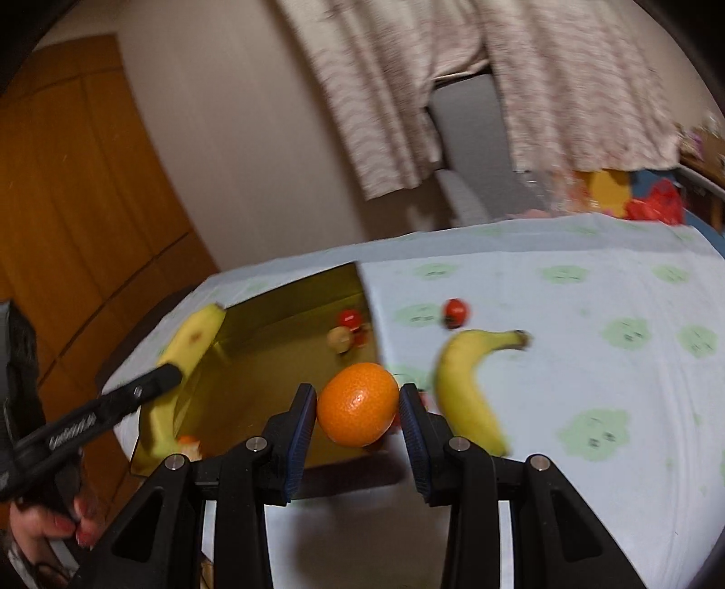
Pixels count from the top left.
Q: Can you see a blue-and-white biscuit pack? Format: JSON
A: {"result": false}
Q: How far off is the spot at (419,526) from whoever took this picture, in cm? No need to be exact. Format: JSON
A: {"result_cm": 14}
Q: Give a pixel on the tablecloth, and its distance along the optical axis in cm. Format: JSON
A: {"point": [589, 363], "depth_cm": 18}
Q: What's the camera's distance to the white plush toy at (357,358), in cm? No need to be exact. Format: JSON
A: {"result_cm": null}
